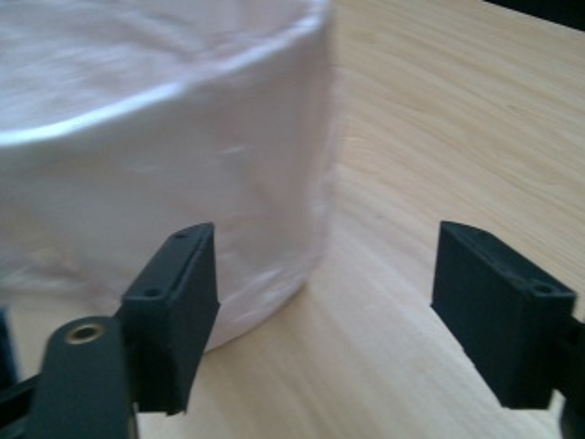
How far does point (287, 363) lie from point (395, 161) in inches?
7.07

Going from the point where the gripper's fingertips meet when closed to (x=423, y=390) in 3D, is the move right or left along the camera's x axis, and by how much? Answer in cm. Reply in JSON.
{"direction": "right", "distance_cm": 5.7}

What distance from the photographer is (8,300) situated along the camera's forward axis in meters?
0.25

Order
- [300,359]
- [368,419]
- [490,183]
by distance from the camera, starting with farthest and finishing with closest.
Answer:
[490,183] > [300,359] > [368,419]

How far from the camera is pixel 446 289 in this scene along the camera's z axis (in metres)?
0.10

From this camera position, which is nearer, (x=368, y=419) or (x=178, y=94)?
(x=178, y=94)

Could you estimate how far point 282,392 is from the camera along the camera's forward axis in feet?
0.67

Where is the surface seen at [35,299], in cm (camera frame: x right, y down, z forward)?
(-16.2, 5.0, 24.7)

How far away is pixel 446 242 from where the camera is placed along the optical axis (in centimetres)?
9.5

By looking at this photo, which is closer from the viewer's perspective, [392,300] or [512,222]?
[392,300]

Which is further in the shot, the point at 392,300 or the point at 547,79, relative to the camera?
the point at 547,79

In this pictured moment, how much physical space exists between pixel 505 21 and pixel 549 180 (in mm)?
282

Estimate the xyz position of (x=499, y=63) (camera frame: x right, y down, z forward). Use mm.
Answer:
(212, -160, 404)

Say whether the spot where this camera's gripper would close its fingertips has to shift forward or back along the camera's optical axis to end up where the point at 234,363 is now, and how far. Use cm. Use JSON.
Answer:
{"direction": "forward", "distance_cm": 10.2}

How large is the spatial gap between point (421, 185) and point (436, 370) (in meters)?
0.14

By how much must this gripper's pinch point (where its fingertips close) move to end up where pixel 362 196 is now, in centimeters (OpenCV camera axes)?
(4.3, -2.3, 17.8)

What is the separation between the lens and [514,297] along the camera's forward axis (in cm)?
7.1

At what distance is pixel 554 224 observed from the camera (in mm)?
263

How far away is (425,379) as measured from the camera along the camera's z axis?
0.20 metres

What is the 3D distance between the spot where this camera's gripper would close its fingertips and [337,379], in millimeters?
121

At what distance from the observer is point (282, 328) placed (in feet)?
0.74

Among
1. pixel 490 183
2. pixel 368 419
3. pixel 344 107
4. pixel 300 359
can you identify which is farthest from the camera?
pixel 344 107

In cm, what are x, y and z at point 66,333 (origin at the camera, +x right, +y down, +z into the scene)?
(-3.7, 1.9, 6.5)

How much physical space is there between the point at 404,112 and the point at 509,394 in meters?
0.32

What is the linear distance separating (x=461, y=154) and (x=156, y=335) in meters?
0.30

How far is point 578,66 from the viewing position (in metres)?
0.39

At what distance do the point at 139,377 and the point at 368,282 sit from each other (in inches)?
7.37
